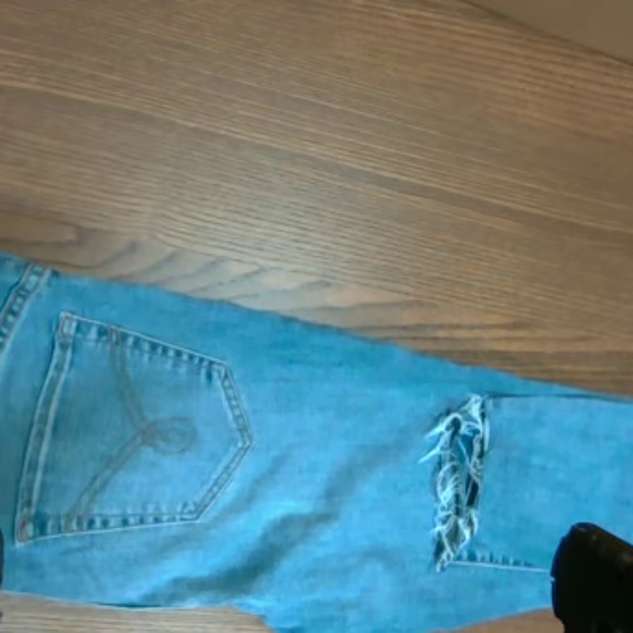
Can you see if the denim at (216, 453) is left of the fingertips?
Yes.
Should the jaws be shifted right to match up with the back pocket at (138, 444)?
No.
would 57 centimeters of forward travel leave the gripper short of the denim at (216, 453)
No.
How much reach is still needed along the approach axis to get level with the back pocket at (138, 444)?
Around 26.7 centimeters.
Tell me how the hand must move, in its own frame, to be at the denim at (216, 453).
4.7 centimeters to the left, 19.5 centimeters down and 27.7 centimeters forward.
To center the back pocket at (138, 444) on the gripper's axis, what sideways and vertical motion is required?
9.9 centimeters to the left and 18.0 centimeters down.
